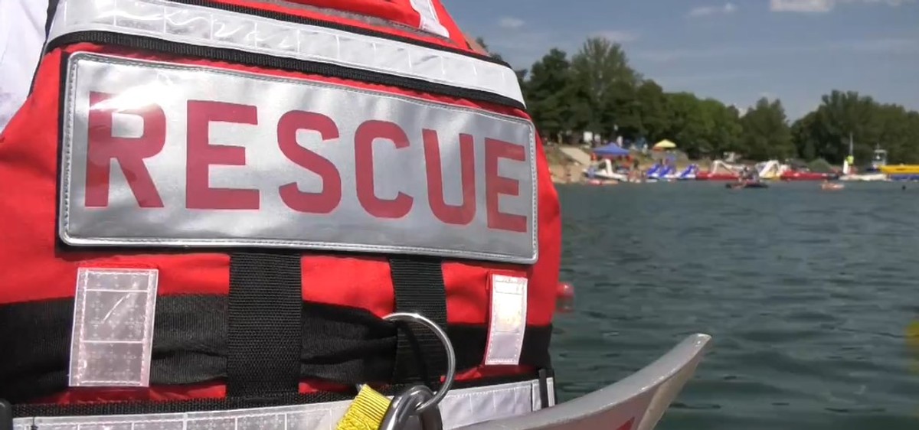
Prompt: Range to the metal d-ring? Measure in cm.
Response: Approx. 86.2 cm

Prompt: What distance separates the vertical black strap at [263, 324] from the camera? Measure in cm.
Response: Approx. 81.2 cm

Prompt: What's the distance to the spot at pixel [326, 231] from the camera position? Measure in cm.
Response: Approx. 84.2 cm

Prompt: The spot at pixel [337, 184]: less than 110 cm from camera?
Response: Yes

Prompt: How much distance separates the camera from the spot at pixel [260, 274]? Measure in cm.
Response: Approx. 81.9 cm

Prompt: I need to know: is the spot at pixel [23, 206] over 32 cm from the camera?
Response: Yes

